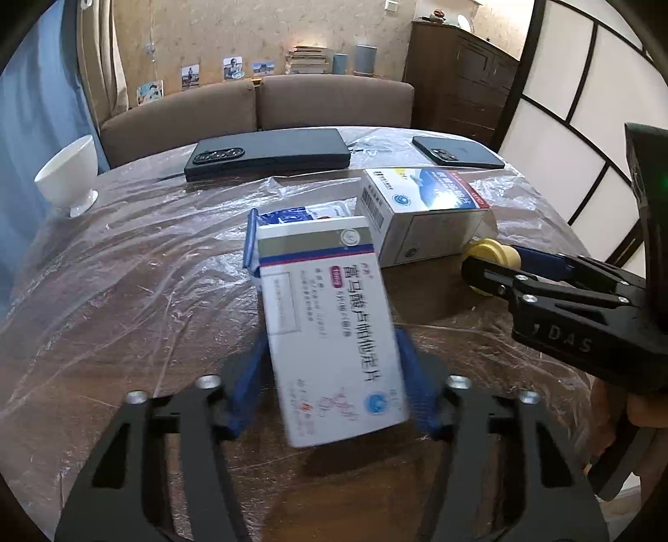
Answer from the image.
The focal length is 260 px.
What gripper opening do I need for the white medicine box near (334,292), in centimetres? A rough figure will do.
5 cm
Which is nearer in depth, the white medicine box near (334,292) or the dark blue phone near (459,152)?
the white medicine box
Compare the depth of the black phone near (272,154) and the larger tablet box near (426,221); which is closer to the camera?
the larger tablet box
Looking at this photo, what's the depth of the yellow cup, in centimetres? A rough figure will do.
13 cm
